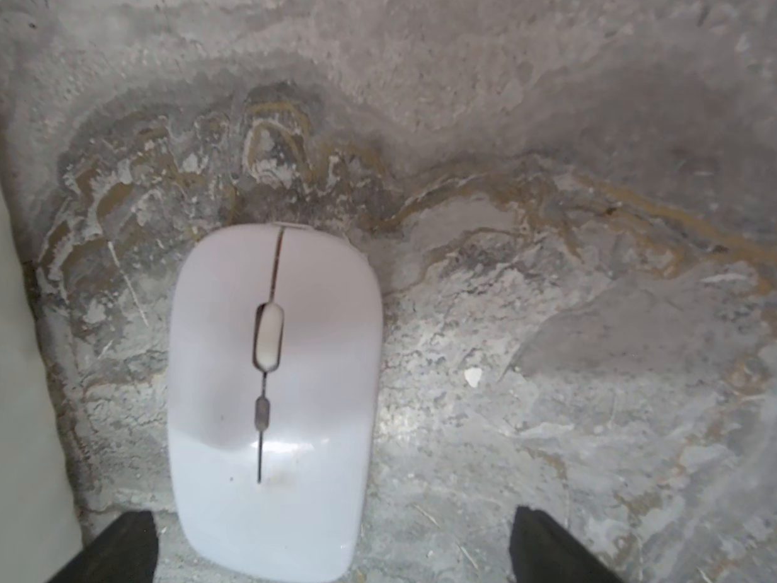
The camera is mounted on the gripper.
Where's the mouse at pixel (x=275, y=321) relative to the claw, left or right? I'm going with left.
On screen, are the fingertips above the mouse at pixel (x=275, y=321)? No.
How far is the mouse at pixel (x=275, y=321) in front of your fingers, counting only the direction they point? Estimated 27mm.
